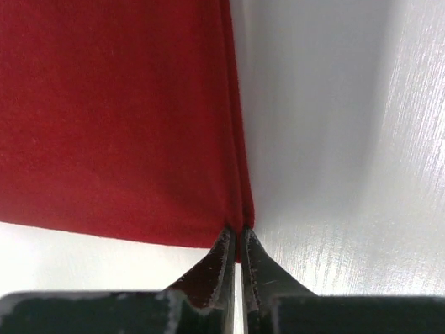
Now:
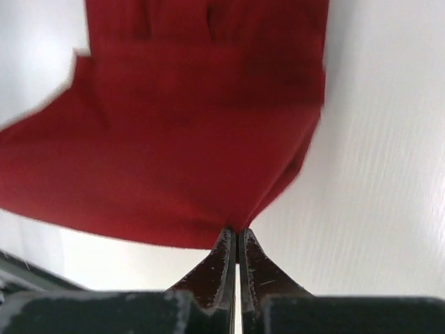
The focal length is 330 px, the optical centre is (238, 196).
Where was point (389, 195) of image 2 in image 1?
[415, 243]
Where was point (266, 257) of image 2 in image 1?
on the gripper
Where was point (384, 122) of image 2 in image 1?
[408, 109]
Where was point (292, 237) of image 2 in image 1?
hidden
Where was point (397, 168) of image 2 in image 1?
[434, 198]
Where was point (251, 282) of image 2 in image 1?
on the gripper
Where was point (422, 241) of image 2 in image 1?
out of view
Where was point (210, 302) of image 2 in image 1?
on the gripper
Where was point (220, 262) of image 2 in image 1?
on the gripper
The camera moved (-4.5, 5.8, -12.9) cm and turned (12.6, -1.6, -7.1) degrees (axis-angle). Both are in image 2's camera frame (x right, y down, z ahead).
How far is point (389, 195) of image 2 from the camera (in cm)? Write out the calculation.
Same point in image 1: (415, 243)
Lens distortion: small
Without the rotation = (415, 243) rotated by (-12.6, 1.6, 7.1) degrees = (427, 347)
Shift in y = 347 - 195 = 152 px
Pixels from centre = 347 - 196 = 151 px
Depth = (focal length * move down - pixels from centre * move ahead) / shift = (330 * 5.8 - 151 * (-12.9)) / 152 = (1914 - (-1947.9)) / 152 = 3861.9 / 152 = 25.4 cm
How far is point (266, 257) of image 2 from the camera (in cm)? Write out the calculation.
Same point in image 1: it moves with the camera, so can't triangulate
Depth by eye: about 10.6 cm
